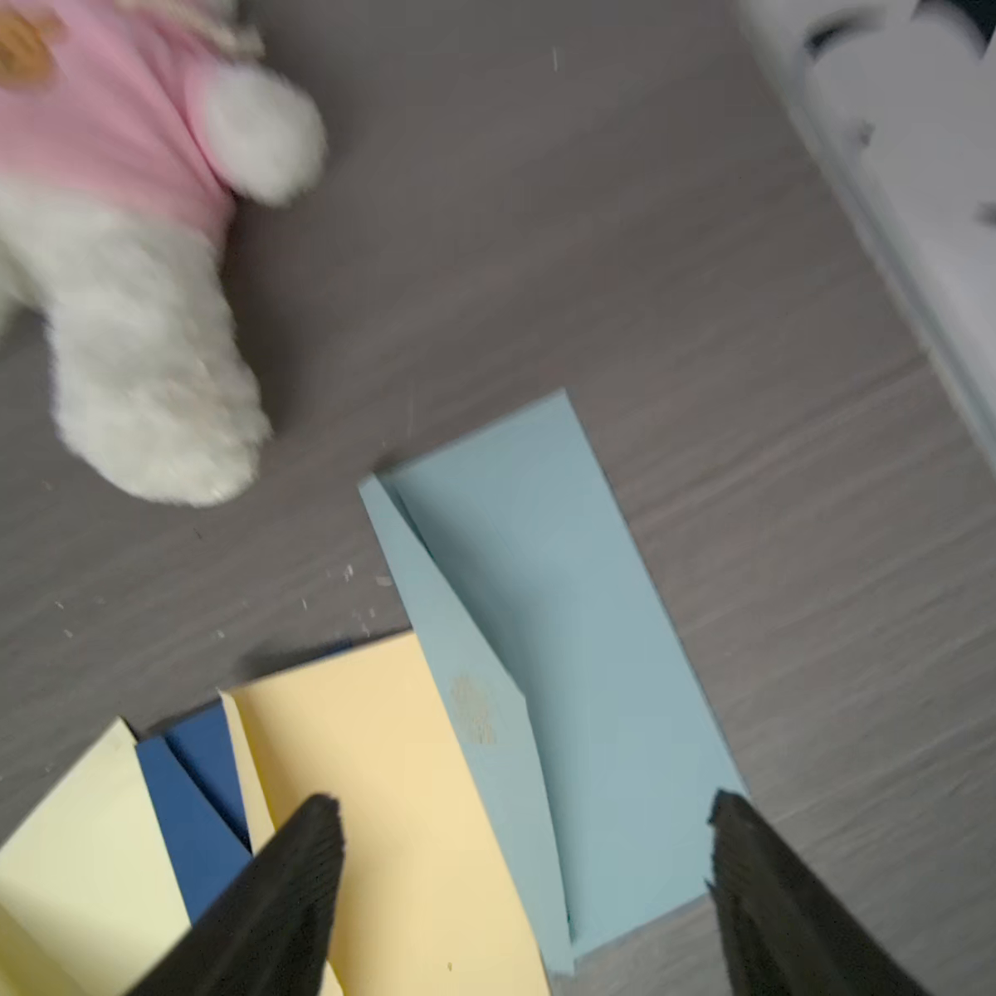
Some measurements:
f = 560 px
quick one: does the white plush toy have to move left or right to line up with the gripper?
right
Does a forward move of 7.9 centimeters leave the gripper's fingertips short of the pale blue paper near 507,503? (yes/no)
yes
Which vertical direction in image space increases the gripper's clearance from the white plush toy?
down
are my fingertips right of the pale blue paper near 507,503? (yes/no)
yes
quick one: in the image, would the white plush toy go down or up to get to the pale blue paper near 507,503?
down
